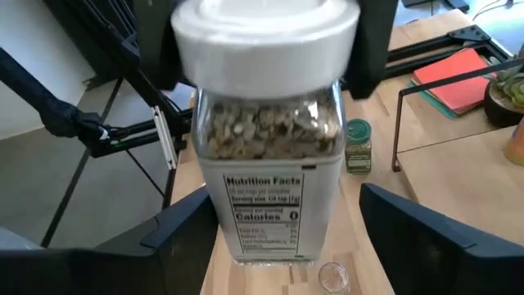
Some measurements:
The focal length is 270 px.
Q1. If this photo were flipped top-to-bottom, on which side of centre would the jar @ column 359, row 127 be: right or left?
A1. right

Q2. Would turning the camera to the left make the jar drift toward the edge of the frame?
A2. yes

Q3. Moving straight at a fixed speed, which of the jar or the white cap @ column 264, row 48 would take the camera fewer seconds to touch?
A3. the white cap

